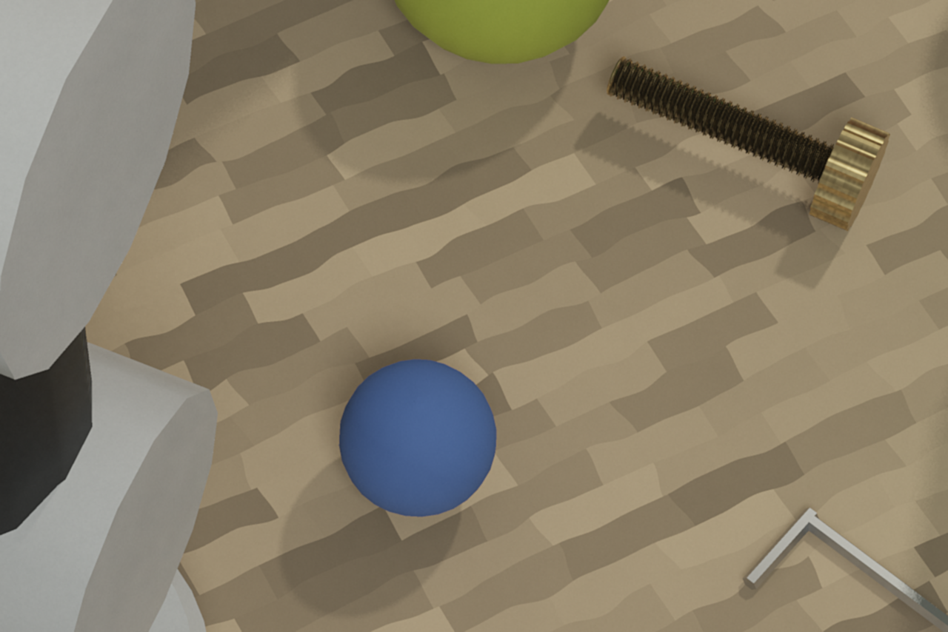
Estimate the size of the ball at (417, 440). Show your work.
Actual size ≈ 3.9 cm
Endpoints: (413, 516), (422, 359)
Size in the image = √((422 − 413)² + (516 − 359)²) = 157 px
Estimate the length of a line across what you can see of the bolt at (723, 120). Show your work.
Actual size ≈ 7.7 cm
Endpoints: (611, 73), (872, 183)
Size in the image = √((872 − 611)² + (183 − 73)²) = 283 px
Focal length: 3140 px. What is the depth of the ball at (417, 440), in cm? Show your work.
Distance from the camera = focal length × actual size ÷ size in the image = 3140 × 3.9 ÷ 157 = 78.0 cm
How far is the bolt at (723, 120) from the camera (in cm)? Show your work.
Distance from the camera = focal length × actual size ÷ size in the image = 3140 × 7.7 ÷ 283 = 85.4 cm
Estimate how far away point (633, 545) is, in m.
0.803
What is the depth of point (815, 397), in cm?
82.8
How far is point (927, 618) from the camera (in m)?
0.794
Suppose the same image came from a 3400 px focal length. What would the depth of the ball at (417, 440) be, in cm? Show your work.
Distance from the camera = focal length × actual size ÷ size in the image = 3400 × 3.9 ÷ 157 = 84.5 cm
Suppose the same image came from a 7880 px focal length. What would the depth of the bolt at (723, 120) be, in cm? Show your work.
Distance from the camera = focal length × actual size ÷ size in the image = 7880 × 7.7 ÷ 283 = 214.4 cm
